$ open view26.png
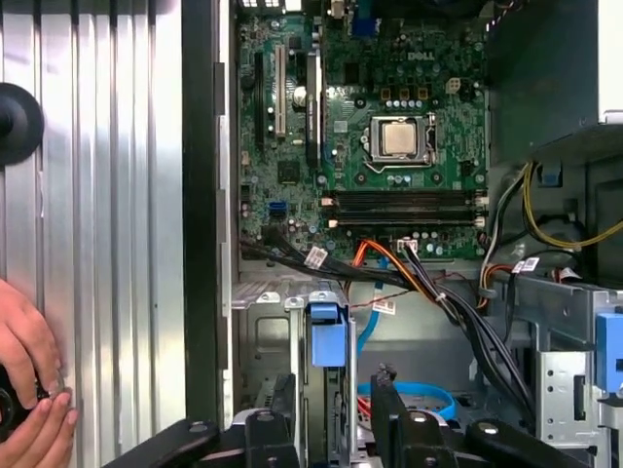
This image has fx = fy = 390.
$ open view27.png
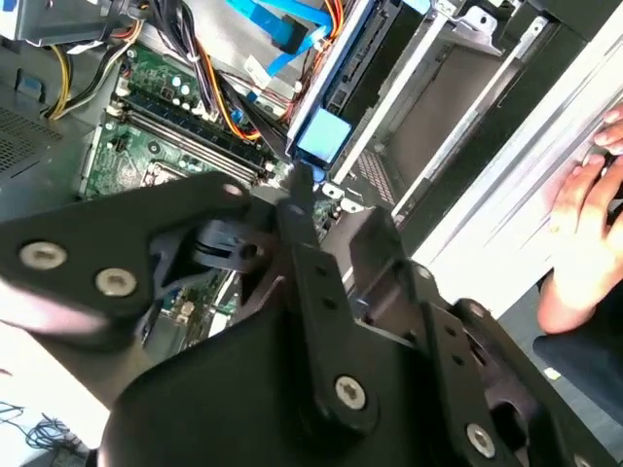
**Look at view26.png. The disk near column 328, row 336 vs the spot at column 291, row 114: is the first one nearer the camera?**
Yes.

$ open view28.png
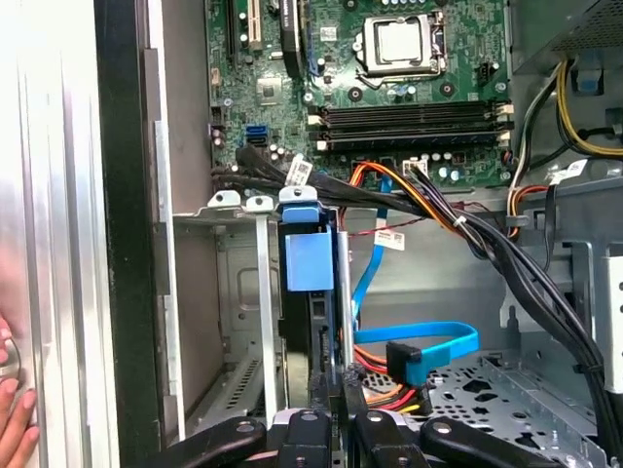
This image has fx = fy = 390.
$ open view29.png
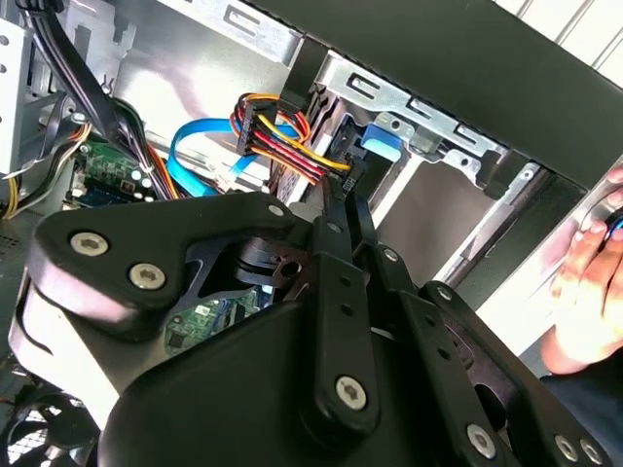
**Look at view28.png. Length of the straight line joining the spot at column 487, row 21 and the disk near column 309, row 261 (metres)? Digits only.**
0.272

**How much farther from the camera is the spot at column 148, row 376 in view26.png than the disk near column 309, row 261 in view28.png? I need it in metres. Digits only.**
0.224

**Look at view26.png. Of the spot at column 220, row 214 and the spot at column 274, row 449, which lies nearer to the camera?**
spot at column 274, row 449

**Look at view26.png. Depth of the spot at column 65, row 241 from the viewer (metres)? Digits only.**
0.401

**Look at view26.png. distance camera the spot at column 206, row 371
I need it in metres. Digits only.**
0.225

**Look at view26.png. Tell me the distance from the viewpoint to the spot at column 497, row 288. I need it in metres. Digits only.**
0.346

